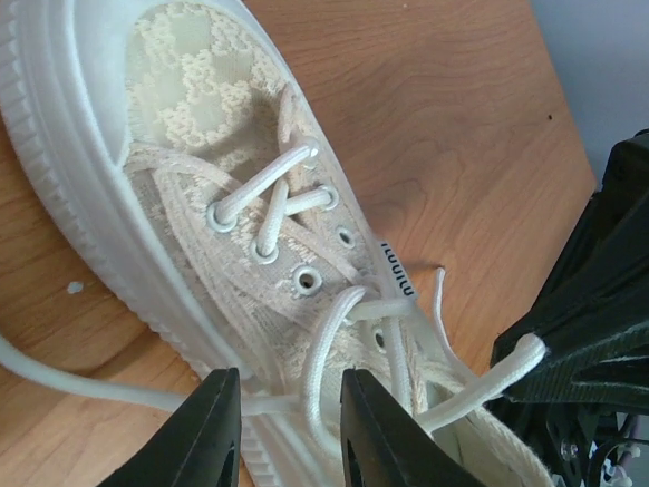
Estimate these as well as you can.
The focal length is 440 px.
How far ahead, along the approach direction, is the sneaker near (104, 96) from the gripper fingers? [centimeters]
Answer:
4.2cm
Is moving up or moving down in the wrist cam view what aims the gripper at the sneaker near (104, 96)?
Answer:
up
What lateral offset separates the sneaker near (104, 96) from the gripper's fingertips? [centimeters]
Answer:
left: 4.8cm
